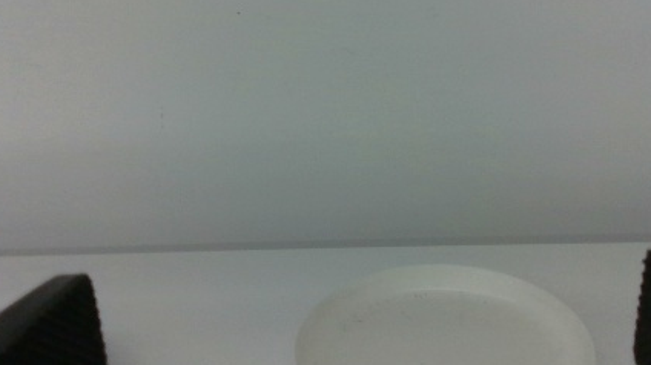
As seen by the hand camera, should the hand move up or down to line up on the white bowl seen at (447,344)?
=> down
